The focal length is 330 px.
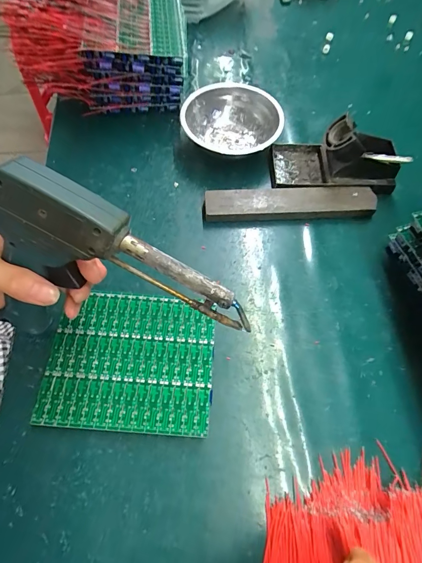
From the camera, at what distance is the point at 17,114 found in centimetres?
139.4

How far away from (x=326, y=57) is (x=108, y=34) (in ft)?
1.167

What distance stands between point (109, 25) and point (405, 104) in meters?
0.539

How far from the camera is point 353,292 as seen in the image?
0.353 m

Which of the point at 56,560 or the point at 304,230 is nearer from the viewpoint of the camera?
the point at 56,560

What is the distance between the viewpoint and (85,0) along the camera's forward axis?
0.394m

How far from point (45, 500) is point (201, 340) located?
0.180 m

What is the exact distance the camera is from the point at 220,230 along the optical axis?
384mm

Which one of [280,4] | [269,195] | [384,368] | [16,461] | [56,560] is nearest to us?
[56,560]

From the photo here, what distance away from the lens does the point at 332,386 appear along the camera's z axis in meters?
0.312

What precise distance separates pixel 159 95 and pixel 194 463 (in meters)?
0.441

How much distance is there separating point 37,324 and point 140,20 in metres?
0.391

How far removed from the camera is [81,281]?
242mm

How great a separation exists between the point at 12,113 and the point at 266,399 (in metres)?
1.644

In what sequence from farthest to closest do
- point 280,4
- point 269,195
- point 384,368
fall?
point 280,4
point 269,195
point 384,368

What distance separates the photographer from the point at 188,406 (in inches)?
11.26

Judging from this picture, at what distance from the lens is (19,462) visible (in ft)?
0.897

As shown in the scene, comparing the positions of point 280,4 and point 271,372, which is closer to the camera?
point 271,372

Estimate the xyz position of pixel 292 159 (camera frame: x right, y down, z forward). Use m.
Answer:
(0.106, -0.159, 0.423)

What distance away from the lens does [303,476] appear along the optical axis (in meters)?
0.276

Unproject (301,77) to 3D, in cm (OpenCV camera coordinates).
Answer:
(14.0, -31.6, 50.4)

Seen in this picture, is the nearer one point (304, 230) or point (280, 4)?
point (304, 230)

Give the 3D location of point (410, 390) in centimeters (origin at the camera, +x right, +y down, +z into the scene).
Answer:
(19.2, 10.5, 31.3)
